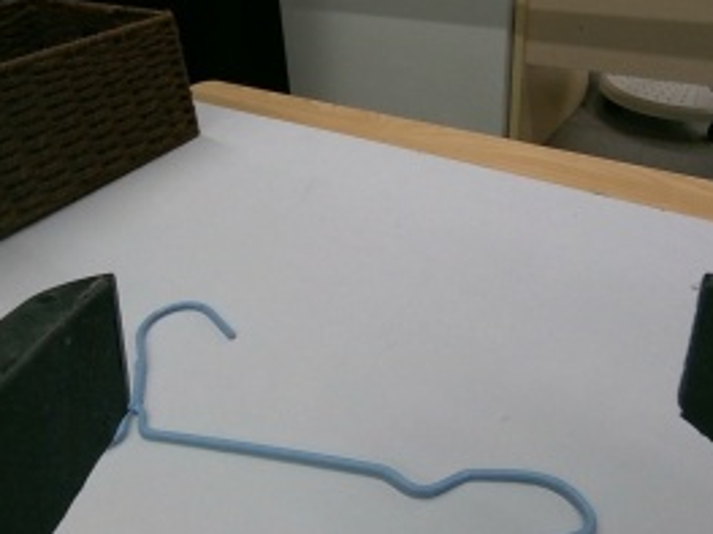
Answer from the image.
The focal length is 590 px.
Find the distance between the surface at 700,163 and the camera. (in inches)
61.7
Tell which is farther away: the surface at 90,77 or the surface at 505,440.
surface at 90,77
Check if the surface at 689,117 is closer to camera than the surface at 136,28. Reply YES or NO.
NO
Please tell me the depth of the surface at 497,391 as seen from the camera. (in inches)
11.7
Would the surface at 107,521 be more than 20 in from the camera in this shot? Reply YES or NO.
NO
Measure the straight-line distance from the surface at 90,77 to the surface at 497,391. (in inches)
15.9
